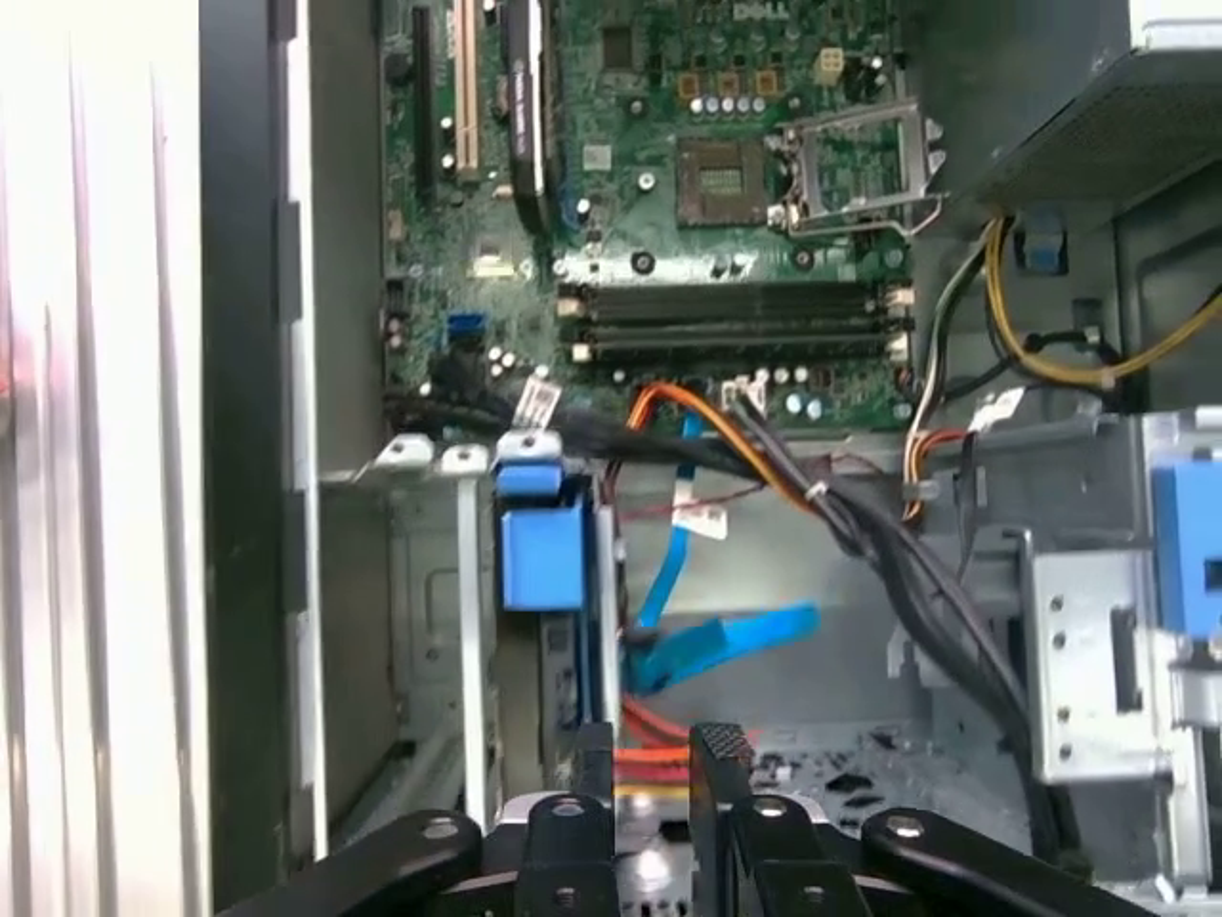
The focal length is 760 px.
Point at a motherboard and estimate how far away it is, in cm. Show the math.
Position in the image: (634, 186)
Endpoints: (386, 217), (898, 217)
Span in the image = 898 - 386 = 512 px
Physical span ≈ 23.4 cm
Distance from the camera = focal length * physical span / span in the image = 760 * 23.4 / 512 = 34.7 cm
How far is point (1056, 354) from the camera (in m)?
0.363
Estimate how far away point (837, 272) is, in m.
0.355
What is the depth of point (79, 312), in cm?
36.8
